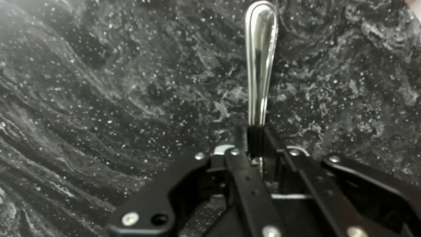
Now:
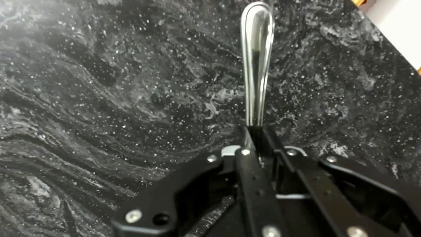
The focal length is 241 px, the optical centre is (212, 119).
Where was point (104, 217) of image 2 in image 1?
[71, 235]
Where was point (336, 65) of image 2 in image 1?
[376, 71]
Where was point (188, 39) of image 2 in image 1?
[202, 20]
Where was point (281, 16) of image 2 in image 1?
[317, 5]
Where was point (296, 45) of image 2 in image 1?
[332, 42]
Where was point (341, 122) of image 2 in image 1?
[374, 141]
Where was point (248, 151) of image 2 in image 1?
moved
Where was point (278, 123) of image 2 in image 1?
[300, 135]
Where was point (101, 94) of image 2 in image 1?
[84, 77]
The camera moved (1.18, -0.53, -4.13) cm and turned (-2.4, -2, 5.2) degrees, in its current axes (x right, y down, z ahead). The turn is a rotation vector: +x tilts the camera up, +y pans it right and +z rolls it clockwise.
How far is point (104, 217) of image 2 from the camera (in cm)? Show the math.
Same point in image 1: (71, 235)
Lens distortion: small
Corrected for the turn = (71, 235) rotated by (2.4, 2, -5.2) degrees = (95, 232)
Parallax in y = 232 - 217 = 15 px
Pixels from centre = 232 - 119 = 113 px
Depth = (focal length * move down - pixels from centre * move ahead) / parallax = (241 * (-0.53) - 113 * (-4.13)) / 15 = (-127.73 - (-466.69)) / 15 = 338.96 / 15 = 22.6 cm
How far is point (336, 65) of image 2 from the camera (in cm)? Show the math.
Same point in image 1: (376, 71)
Lens distortion: small
Corrected for the turn = (376, 71) rotated by (2.4, 2, -5.2) degrees = (385, 43)
Parallax in x = 385 - 336 = 49 px
Pixels from centre = 385 - 212 = 173 px
Depth = (focal length * move right - pixels from centre * move ahead) / parallax = (241 * 1.18 - 173 * (-4.13)) / 49 = (284.38 - (-714.49)) / 49 = 998.87 / 49 = 20.4 cm
